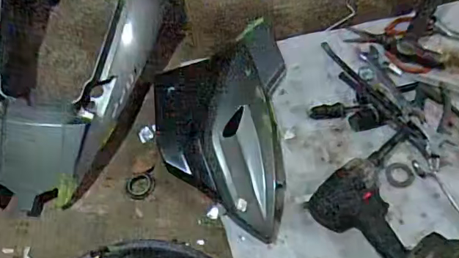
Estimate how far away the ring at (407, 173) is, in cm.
75.4
